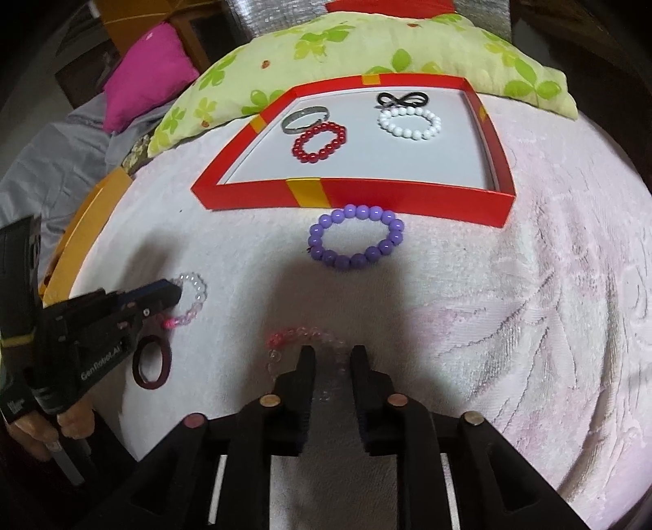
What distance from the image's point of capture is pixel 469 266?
0.432ft

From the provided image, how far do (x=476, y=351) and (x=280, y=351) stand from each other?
10.7 centimetres

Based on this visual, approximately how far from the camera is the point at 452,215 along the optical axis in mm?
145

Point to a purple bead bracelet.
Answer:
(357, 236)

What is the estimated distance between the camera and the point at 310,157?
0.675ft

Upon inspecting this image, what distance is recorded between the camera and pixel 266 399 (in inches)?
3.00

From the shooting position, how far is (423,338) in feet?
0.397

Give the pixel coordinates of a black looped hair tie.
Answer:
[401, 100]

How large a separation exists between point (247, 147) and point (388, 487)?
0.341m

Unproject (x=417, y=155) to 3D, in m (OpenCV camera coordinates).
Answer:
(0.074, -0.113, 0.184)

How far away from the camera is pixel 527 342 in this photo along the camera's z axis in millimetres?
102

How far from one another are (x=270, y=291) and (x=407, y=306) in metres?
0.086

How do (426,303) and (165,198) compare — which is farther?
(165,198)

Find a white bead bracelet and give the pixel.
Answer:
[409,122]

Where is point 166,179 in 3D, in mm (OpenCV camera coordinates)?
(-272, -181, 324)

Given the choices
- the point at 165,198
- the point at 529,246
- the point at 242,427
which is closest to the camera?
the point at 242,427

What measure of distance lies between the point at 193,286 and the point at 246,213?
0.078m

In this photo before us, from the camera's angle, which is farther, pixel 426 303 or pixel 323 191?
pixel 323 191

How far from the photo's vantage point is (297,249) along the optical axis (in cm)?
17.0

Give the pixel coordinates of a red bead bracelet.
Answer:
(320, 142)

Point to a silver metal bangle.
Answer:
(305,118)

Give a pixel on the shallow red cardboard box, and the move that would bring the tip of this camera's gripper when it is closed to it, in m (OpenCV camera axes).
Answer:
(408,196), offset (0.047, -0.094, 0.015)

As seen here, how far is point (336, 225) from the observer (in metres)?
0.169
